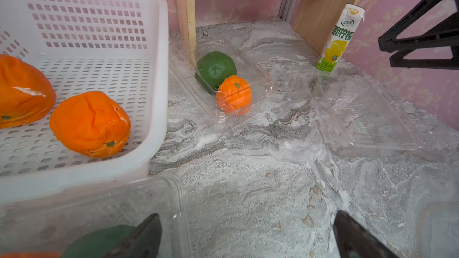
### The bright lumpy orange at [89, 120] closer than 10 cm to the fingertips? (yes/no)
No

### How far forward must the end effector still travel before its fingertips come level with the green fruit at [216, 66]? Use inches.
9.7 in

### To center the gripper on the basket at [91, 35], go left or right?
Left

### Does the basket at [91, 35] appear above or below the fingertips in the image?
Above

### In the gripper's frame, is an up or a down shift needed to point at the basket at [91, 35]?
Up

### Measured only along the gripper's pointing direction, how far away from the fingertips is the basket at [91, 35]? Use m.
0.302 m

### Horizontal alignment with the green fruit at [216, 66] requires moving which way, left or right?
Left

